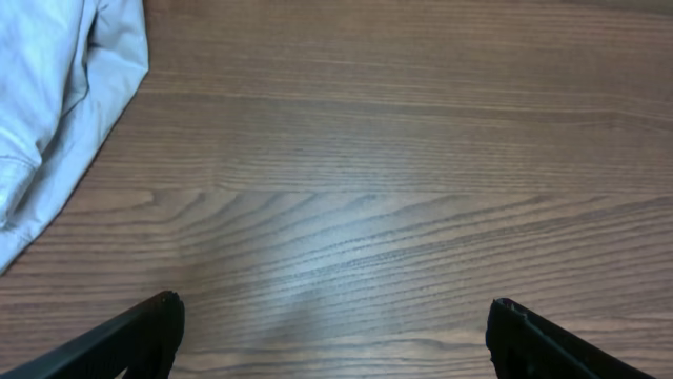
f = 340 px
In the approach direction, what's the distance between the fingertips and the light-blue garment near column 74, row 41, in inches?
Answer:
8.0 inches.
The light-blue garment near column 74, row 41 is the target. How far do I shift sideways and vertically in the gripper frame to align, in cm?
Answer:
19.5 centimetres to the left, 6.1 centimetres up.
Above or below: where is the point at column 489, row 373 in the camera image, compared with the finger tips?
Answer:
Below.
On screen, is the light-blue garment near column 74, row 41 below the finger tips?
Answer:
No.
